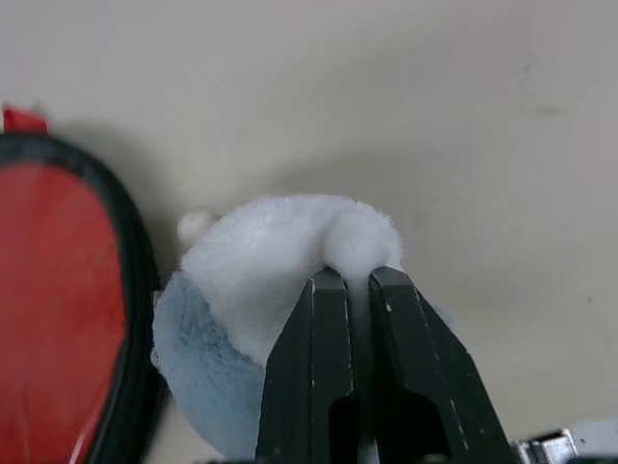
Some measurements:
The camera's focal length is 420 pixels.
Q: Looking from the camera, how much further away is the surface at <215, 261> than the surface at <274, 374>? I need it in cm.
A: 4.3 cm.
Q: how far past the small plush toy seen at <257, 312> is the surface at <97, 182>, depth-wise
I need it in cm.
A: 7.9 cm.
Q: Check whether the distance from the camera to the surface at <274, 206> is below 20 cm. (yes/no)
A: Yes.
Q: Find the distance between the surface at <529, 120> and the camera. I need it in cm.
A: 17.6 cm.
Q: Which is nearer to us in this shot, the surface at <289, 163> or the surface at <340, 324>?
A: The surface at <340, 324>.
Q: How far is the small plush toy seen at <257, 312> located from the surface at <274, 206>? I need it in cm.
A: 2.7 cm.
